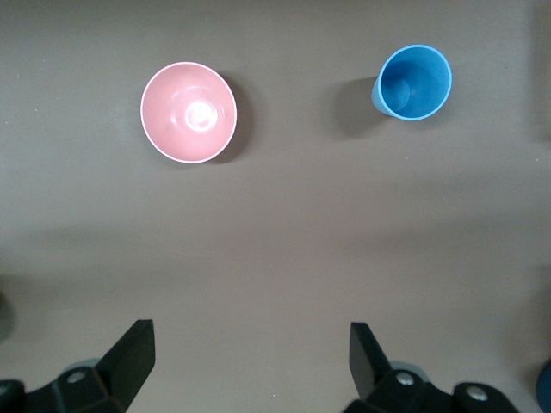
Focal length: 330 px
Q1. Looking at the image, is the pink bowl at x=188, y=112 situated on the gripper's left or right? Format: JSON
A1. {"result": "left"}

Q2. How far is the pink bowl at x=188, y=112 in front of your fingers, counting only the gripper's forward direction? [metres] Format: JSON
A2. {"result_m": 0.356}

